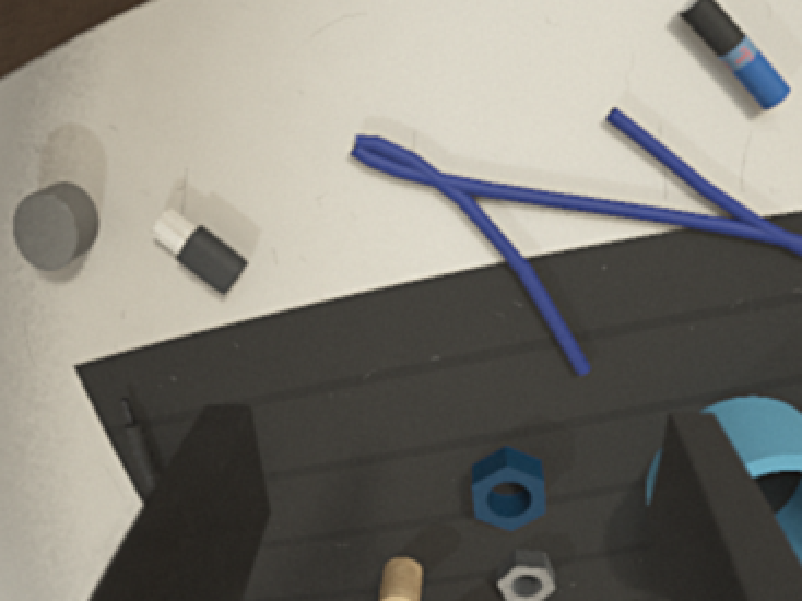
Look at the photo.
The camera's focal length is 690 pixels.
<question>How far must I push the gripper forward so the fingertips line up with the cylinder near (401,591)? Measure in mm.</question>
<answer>151 millimetres.</answer>
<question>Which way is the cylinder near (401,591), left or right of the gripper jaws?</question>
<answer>Left.</answer>
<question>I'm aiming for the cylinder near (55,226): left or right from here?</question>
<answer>Left.</answer>
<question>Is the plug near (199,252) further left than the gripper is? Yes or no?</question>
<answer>Yes.</answer>
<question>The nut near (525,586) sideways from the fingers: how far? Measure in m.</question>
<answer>0.029 metres right.</answer>
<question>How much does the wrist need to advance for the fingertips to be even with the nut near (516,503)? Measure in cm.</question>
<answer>16.9 centimetres.</answer>
